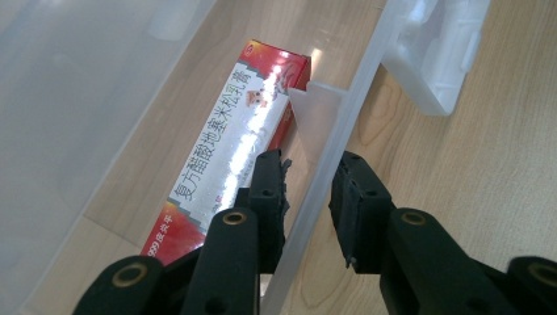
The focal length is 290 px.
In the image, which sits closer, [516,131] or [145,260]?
[145,260]

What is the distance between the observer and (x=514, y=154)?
16.0 centimetres

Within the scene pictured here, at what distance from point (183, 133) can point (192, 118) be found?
0.012 m

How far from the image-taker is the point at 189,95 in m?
0.199

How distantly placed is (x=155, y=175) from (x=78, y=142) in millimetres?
69

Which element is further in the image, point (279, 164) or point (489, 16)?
point (489, 16)

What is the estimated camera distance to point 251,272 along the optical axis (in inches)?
2.18

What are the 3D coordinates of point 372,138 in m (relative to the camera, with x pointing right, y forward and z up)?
(0.058, 0.174, 0.011)

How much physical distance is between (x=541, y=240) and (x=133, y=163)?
242 millimetres

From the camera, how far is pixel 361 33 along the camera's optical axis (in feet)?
0.638

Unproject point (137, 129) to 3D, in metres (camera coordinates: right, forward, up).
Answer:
(-0.098, 0.198, 0.019)

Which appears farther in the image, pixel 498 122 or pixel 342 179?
pixel 498 122

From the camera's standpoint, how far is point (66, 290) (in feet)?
0.591

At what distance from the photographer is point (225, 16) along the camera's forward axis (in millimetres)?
213

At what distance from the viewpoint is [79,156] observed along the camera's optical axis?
0.655 ft

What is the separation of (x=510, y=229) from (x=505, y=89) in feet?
0.272

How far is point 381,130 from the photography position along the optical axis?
0.174m
